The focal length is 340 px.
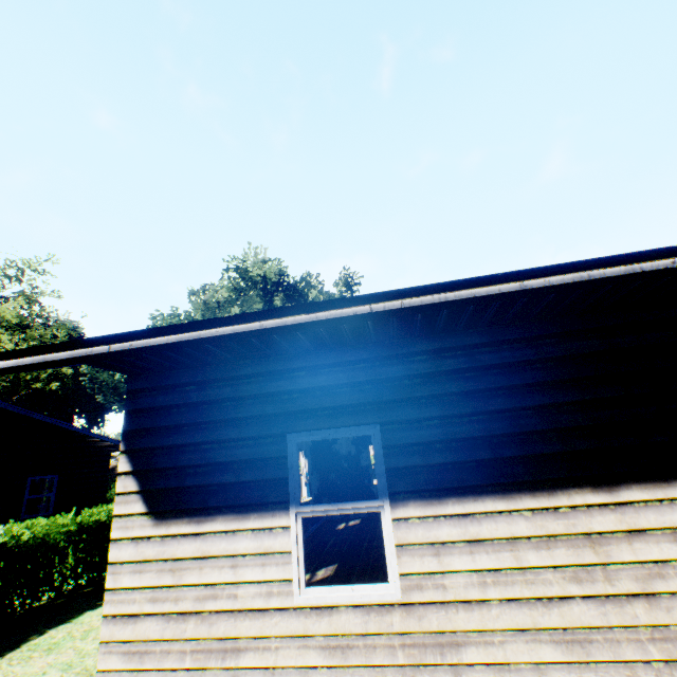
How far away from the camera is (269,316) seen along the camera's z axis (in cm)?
285

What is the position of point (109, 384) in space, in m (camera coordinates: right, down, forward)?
(-24.21, 4.86, 35.78)

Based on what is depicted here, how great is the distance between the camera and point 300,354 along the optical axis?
406 centimetres

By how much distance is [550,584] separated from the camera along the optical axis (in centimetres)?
301

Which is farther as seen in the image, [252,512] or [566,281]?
[252,512]

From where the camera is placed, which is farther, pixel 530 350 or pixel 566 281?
pixel 530 350

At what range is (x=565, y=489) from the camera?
321 centimetres

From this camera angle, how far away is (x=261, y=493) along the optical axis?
365 centimetres

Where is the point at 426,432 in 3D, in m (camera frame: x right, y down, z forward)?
(0.93, 0.99, 3.57)

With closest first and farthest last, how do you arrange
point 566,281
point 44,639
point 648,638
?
point 566,281
point 648,638
point 44,639

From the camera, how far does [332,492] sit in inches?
506

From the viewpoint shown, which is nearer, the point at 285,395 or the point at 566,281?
the point at 566,281

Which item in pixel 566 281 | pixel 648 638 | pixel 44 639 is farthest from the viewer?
pixel 44 639

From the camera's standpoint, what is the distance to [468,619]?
304 cm

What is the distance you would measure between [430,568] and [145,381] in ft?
12.6

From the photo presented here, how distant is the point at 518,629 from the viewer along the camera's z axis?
296 centimetres

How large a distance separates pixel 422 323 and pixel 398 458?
1.43 metres

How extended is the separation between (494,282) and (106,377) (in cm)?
4625

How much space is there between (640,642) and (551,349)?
2.54 metres

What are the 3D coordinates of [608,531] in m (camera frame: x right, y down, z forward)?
(2.44, 1.75, 3.06)

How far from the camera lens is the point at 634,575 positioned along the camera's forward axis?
2.94m

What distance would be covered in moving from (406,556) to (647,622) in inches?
78.6

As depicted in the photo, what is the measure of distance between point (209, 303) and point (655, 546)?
4209 centimetres
